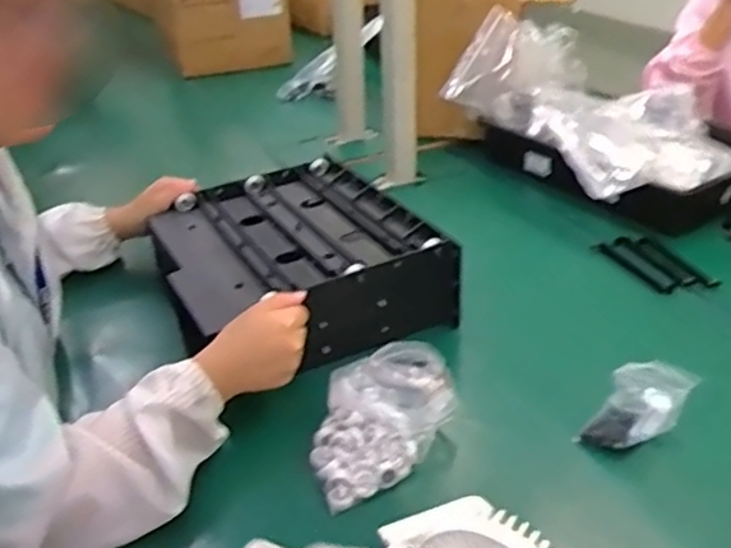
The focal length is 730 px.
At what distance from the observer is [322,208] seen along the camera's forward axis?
102.5 cm

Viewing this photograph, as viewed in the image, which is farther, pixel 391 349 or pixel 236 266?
pixel 236 266

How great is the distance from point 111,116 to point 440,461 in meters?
1.562

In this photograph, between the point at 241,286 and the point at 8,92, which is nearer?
the point at 8,92

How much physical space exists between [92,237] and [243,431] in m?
0.480

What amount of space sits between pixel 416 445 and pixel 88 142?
4.446ft

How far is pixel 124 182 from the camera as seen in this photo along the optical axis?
1.702 meters

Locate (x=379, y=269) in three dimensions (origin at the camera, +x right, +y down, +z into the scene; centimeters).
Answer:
(1.6, -0.5, 83.1)

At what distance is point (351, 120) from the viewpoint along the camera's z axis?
5.083 feet

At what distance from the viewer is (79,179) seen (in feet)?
5.283

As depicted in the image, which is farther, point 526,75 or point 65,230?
point 526,75

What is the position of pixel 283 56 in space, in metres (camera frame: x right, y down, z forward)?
(-0.257, -0.685, 2.285)

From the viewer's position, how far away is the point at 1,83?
2.170ft

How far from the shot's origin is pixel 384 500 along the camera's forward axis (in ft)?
2.214

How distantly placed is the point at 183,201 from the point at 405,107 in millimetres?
460

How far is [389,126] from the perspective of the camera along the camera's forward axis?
1.352 metres

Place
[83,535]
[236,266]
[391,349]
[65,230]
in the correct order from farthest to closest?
[65,230]
[236,266]
[391,349]
[83,535]

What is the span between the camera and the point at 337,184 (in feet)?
3.514

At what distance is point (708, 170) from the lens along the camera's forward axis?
1176 mm

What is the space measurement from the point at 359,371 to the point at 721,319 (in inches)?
19.28

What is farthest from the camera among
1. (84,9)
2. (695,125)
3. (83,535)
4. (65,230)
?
(695,125)

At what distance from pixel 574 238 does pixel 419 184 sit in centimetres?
36.0

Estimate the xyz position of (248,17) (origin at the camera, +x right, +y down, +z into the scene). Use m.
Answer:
(-0.365, -0.800, 2.258)
